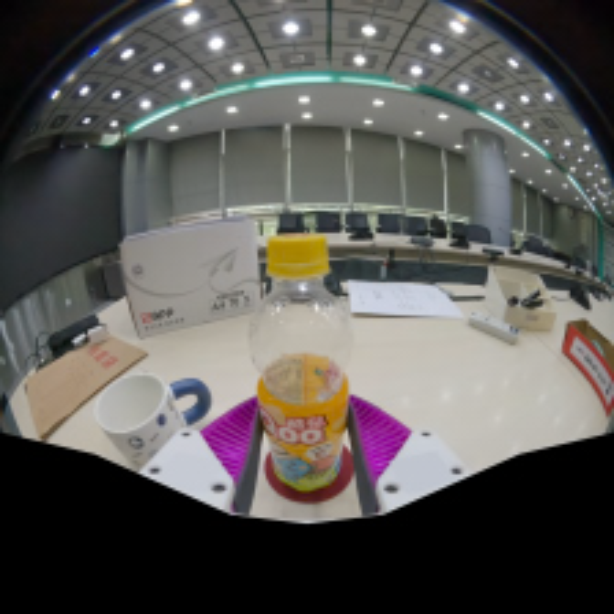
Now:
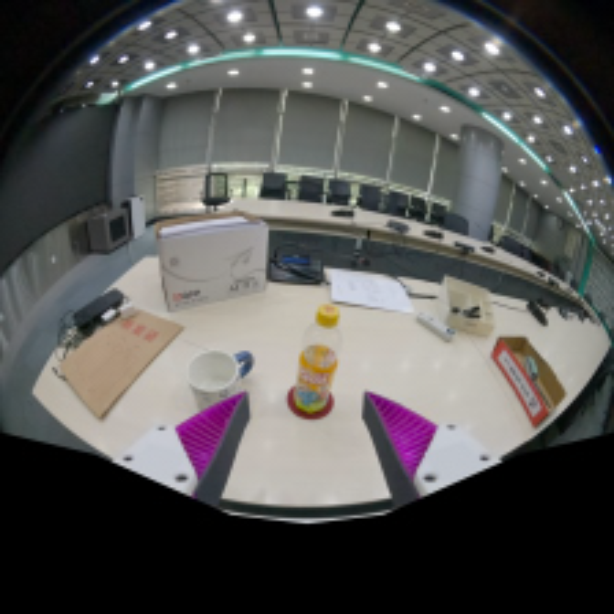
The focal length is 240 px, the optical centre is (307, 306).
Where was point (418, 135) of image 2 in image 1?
[423, 153]
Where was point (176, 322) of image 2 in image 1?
[143, 348]
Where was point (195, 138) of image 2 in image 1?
[206, 183]
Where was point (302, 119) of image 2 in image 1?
[309, 153]
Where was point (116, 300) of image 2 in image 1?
[90, 324]
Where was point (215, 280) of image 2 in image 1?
[191, 295]
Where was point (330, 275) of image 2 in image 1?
[347, 286]
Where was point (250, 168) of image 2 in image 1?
[265, 210]
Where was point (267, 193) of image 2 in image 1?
[283, 231]
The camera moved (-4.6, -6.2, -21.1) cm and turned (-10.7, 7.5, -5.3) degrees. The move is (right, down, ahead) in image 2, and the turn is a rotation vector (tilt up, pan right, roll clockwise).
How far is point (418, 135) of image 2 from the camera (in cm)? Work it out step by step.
Match in image 1: (423, 153)
Lens distortion: too large to triangulate
Estimated depth: about 431.5 cm
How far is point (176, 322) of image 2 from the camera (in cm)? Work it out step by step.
Match in image 1: (143, 348)
Lens distortion: too large to triangulate
Estimated depth: about 57.9 cm
